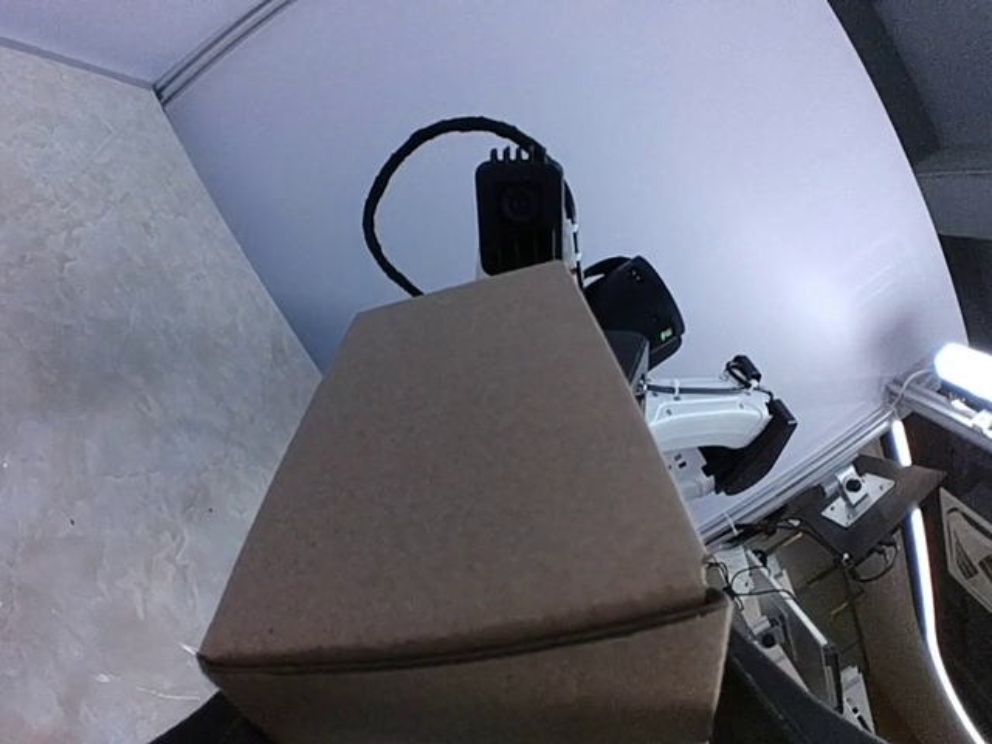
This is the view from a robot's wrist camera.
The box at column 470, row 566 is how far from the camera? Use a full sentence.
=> From where the picture was taken, the box is about 0.06 meters away.
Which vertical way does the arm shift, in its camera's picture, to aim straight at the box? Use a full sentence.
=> For the jaws to point directly at the box, the camera frame direction is up.
